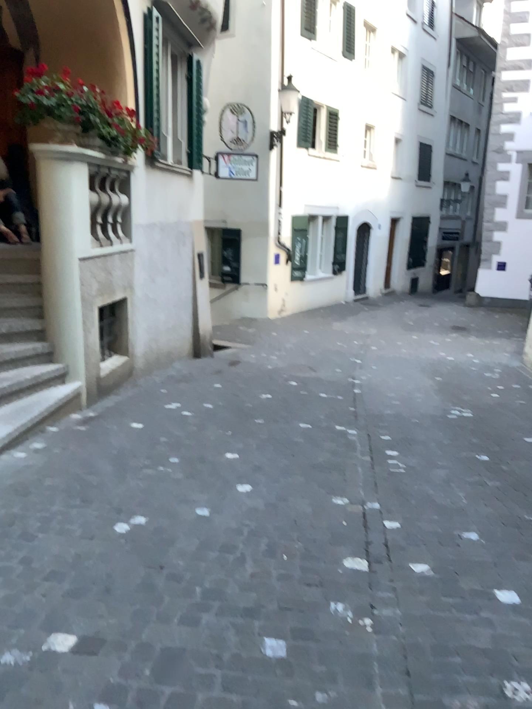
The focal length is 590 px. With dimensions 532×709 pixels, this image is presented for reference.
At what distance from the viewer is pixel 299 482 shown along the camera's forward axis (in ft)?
12.8

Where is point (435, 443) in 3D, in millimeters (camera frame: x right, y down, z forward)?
(1408, 798, 4902)

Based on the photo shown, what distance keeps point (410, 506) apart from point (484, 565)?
75 cm

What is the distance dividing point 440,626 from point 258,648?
2.41ft

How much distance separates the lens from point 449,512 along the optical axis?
3488mm

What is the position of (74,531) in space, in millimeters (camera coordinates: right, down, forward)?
(-927, 903, 2891)

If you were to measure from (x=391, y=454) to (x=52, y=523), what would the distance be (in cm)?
261

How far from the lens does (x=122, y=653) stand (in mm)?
2004

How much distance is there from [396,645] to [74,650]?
114cm

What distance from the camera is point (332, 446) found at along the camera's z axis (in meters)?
4.78

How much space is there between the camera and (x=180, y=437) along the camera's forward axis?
15.2 feet

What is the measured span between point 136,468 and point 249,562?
1.39 meters

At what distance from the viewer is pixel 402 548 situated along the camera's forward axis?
9.80 feet

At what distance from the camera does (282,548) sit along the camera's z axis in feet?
9.56

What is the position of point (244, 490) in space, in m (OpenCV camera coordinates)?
(-0.13, 0.88, 3.65)

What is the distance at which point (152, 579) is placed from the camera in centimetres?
251

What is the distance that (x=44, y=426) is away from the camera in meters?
4.65
